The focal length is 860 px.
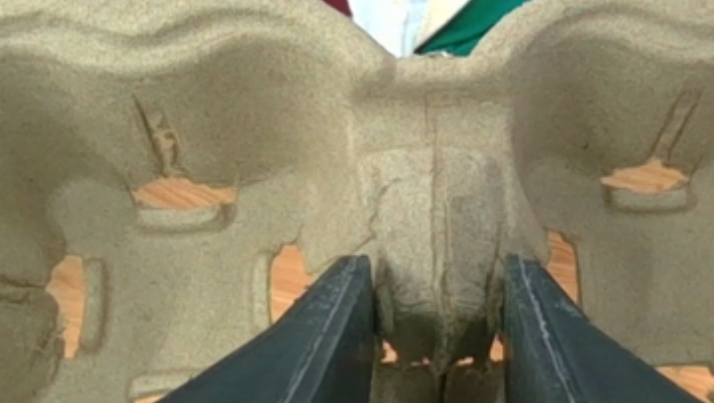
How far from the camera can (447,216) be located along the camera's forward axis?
135 millimetres

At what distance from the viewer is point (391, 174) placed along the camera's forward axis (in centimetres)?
13.7

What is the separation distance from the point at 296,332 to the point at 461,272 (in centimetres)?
3.8

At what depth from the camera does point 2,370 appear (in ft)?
0.564

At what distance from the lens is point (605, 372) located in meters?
0.090

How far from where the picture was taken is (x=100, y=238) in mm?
182

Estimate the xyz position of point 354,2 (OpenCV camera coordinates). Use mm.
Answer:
(-1, -106, 458)

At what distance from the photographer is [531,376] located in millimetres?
95

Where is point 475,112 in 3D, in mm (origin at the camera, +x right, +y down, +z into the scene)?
(20, -14, 139)

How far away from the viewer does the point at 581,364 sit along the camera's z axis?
92mm

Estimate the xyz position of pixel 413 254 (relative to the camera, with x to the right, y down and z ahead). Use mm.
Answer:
(9, 8, 135)

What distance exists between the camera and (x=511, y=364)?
0.114m

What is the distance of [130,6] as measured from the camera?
153 mm
